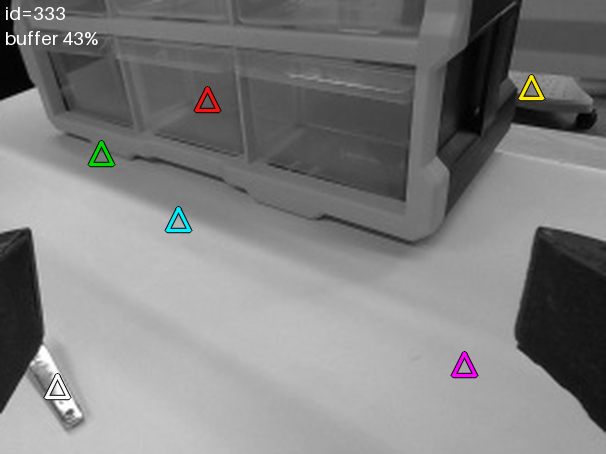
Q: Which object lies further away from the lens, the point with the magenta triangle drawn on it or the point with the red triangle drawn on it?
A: It's the point with the red triangle drawn on it.
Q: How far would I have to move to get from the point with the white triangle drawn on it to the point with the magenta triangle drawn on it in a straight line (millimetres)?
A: The distance is about 186 millimeters.
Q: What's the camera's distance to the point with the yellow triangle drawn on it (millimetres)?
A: Roughly 1726 millimeters from the viewpoint.
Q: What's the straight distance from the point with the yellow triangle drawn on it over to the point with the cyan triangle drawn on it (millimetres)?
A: Just about 1682 millimeters.
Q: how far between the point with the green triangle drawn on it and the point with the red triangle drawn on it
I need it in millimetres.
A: Looks like 147 millimeters.
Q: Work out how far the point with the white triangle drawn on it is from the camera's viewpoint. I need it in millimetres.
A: 221 millimeters, roughly.
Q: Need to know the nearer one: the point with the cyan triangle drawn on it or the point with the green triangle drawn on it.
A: That's the point with the cyan triangle drawn on it.
